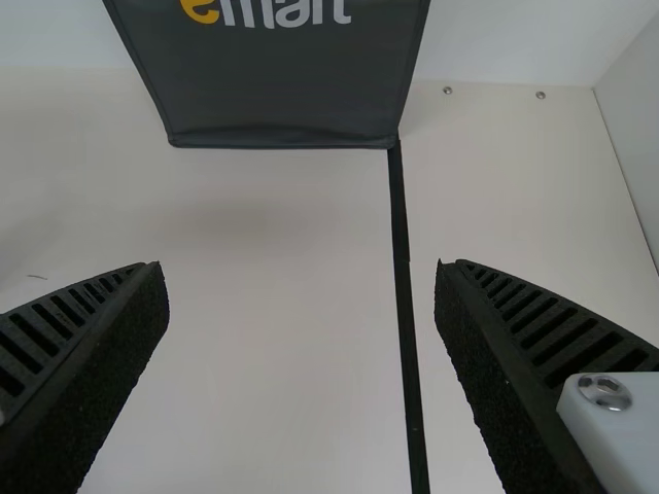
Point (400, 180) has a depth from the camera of 20 inches.
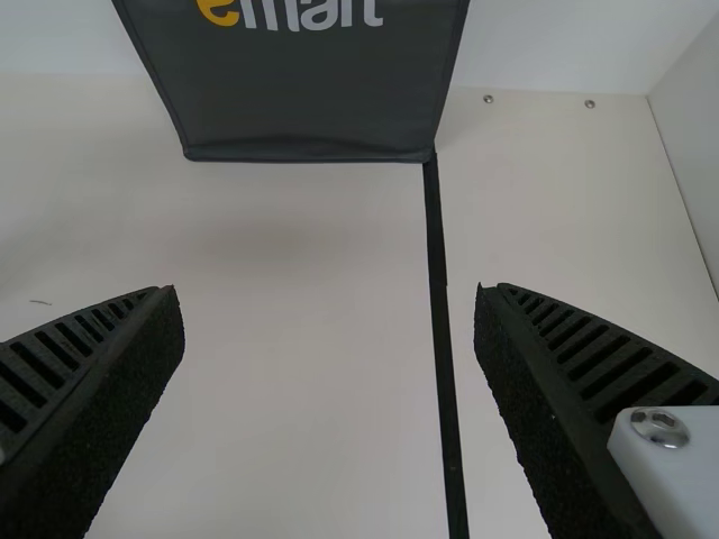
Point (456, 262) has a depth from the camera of 19 inches.
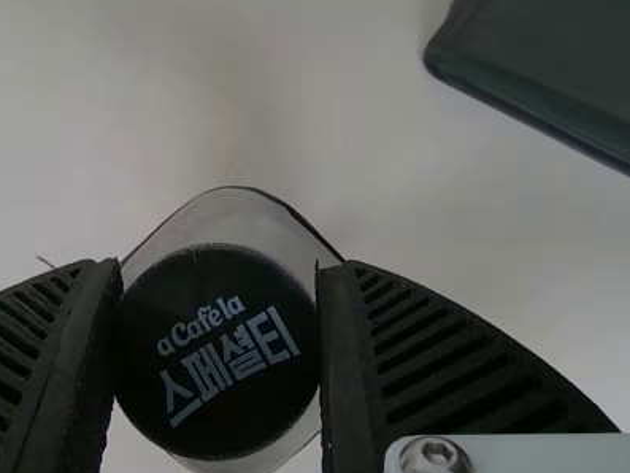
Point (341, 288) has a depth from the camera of 4 inches.
